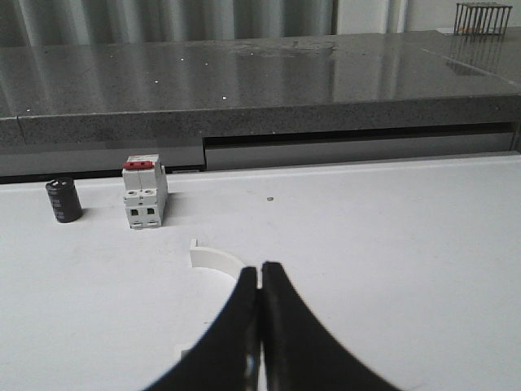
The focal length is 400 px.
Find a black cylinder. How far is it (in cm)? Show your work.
Position in the image: (62, 193)
Edge pixels: (57, 178), (71, 221)
Apparent size = √((71 - 57)² + (221 - 178)²) = 45 px
Physical size ≈ 5.1 cm
Depth = focal length × physical size / apparent size = 400 × 5.1 / 45 = 45.3 cm
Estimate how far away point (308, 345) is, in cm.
7.3
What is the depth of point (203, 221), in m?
0.463
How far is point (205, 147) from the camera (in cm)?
56.9
